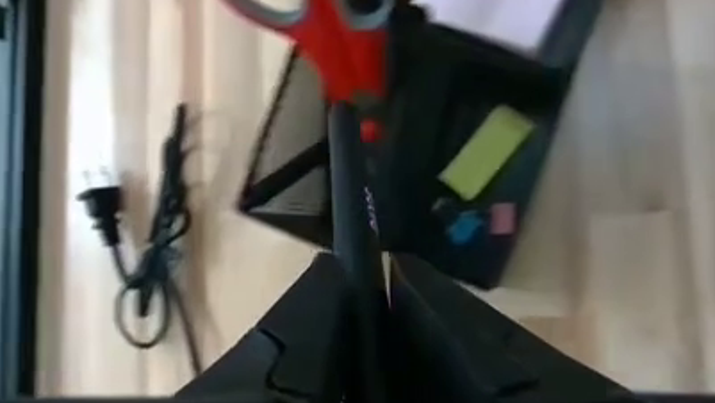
distance from camera to point x=637, y=132? Tell me briefly. Answer: Looks like 0.278 meters.
What's the as-the-crow-flies distance from point x=125, y=375 to point x=530, y=236? Tell me briefly. Answer: Somewhere around 0.266 meters.
i need the depth for point x=50, y=138
Tell me briefly. Answer: It's about 0.404 meters away.
Estimate, in the real 3D scene, the distance from point x=610, y=154 to point x=637, y=132. Tell me briefly. Answer: Best guess: 0.015 meters.
camera distance: point x=530, y=236 less than point x=234, y=29? Answer: Yes.
